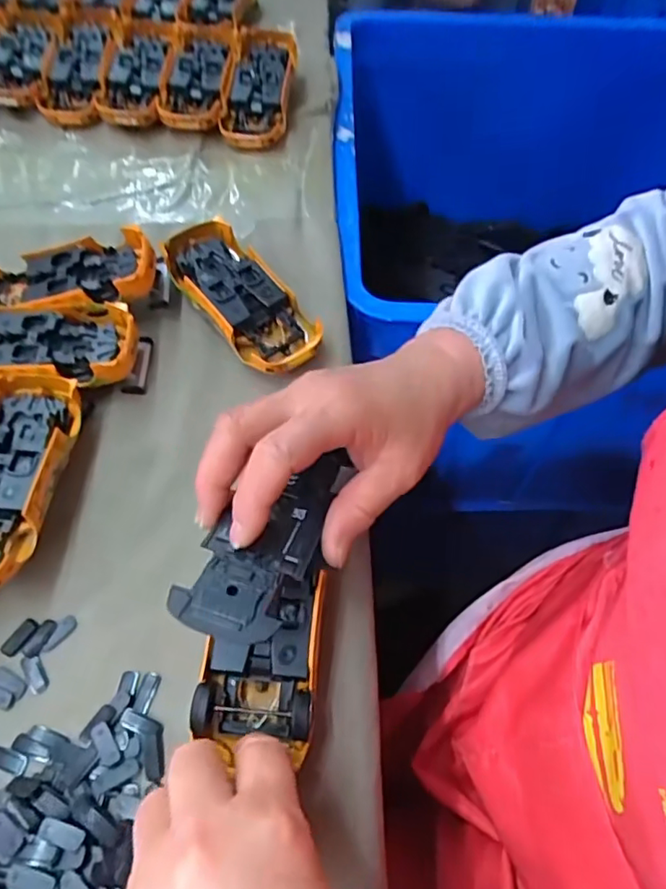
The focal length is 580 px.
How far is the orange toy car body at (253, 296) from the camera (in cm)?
39.6
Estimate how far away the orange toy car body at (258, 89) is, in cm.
52.5
